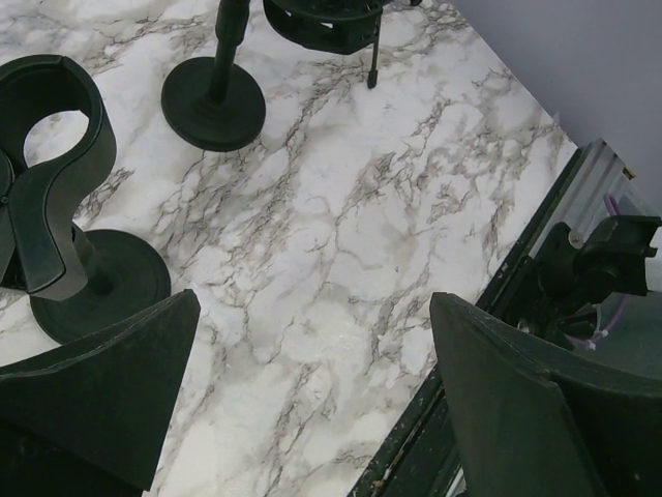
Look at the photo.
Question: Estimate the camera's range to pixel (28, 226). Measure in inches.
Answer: 5.9 inches.

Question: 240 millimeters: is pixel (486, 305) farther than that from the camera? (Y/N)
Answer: Y.

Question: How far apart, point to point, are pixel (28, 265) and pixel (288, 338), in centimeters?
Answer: 28.5 centimeters.

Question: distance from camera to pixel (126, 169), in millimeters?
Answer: 396 millimeters.

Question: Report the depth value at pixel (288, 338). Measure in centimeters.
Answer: 41.4 centimeters.

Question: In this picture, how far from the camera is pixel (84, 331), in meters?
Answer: 0.336 meters.

